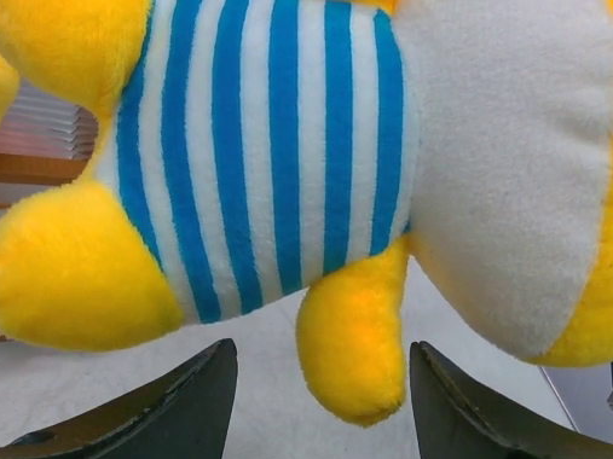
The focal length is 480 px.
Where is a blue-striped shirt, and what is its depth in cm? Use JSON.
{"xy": [259, 160], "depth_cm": 10.0}
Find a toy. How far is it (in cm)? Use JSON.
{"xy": [293, 145], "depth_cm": 10.0}
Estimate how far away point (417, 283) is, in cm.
70.0
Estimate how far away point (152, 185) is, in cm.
10.2
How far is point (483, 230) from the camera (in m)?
0.106
